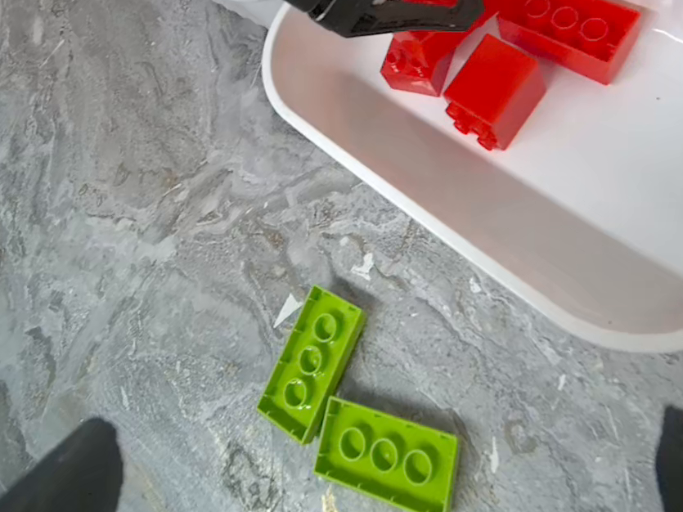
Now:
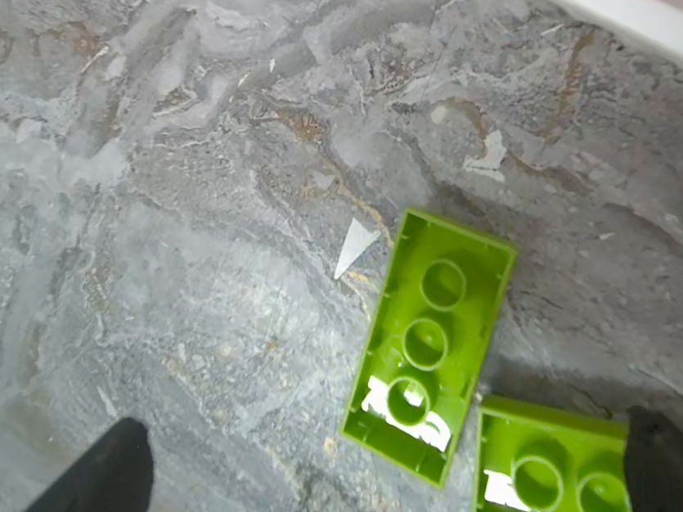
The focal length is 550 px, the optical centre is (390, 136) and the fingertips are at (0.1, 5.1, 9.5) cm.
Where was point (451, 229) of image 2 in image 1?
[333, 297]
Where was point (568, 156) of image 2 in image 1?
[402, 270]
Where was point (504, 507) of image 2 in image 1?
[334, 458]
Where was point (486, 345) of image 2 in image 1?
[343, 367]
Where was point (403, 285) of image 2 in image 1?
[305, 328]
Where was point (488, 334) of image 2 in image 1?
[345, 360]
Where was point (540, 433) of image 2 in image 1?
[360, 417]
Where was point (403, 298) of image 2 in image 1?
[303, 335]
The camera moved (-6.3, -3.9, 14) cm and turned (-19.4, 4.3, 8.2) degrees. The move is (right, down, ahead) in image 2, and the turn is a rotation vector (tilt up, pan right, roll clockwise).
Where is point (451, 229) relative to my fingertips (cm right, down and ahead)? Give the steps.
Match in image 1: (333, 297)
Lens distortion: small
Corrected for the turn = (333, 297) rotated by (19.4, -4.3, -8.2) degrees = (304, 117)
Disparity in x = 304 - 451 = -147 px
Pixels from centre = 304 - 390 = -86 px
Depth = (focal length × move right - pixels from centre × move ahead) / disparity = (550 × (-6.3) - (-86) × 14) / (-147) = (-3465 - (-1204)) / (-147) = -2261 / (-147) = 15.4 cm
Right of the camera ≈ 1.7 cm
Down from the camera ≈ 2.4 cm
From the fingertips = (right, down, depth) - fingertips = (1.7, 2.4, 15.4) - (0.1, 5.1, 9.5) = (1.6, -2.7, 5.9) cm
Would the fingertips close on that exact spot? no
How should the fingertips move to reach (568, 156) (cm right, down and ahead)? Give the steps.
Match in image 1: (402, 270)
Lens distortion: small
Corrected for the turn = (402, 270) rotated by (19.4, -4.3, -8.2) degrees = (366, 82)
Disparity in x = 366 - 568 = -202 px
Pixels from centre = 366 - 390 = -24 px
Depth = (focal length × move right - pixels from centre × move ahead) / disparity = (550 × (-6.3) - (-24) × 14) / (-202) = (-3465 - (-336)) / (-202) = -3129 / (-202) = 15.5 cm
Right of the camera = (x - centre x) × depth / focal length = (568 - 390) × 15.5 / 550 = 5.0 cm
Down from the camera = (y - centre y) × depth / focal length = (156 - 136) × 15.5 / 550 = 0.6 cm
From the fingertips = (right, down, depth) - fingertips = (5.0, 0.6, 15.5) - (0.1, 5.1, 9.5) = (4.9, -4.5, 6.0) cm
Would the fingertips close on that exact spot? no
